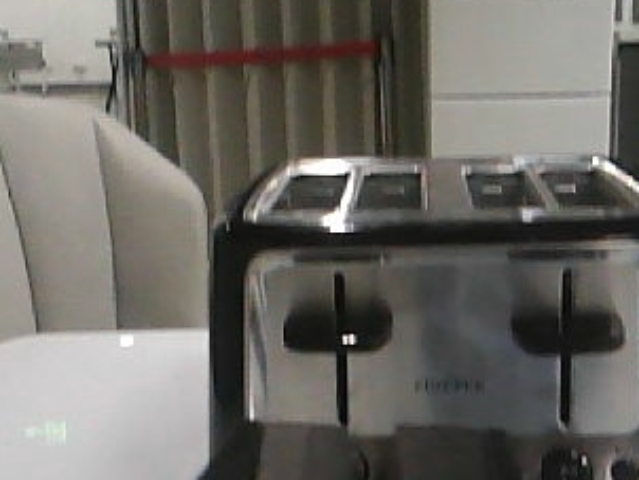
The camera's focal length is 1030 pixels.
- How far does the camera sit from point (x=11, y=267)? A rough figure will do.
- About 1632 mm from the camera.
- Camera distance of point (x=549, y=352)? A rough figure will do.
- 509 mm or so.
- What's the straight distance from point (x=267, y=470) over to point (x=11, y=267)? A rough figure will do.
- The distance is about 1598 mm.
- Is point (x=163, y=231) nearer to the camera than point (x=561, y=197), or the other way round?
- It looks like point (x=561, y=197) is nearer.
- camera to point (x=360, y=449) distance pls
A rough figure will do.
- Maybe 115 mm.
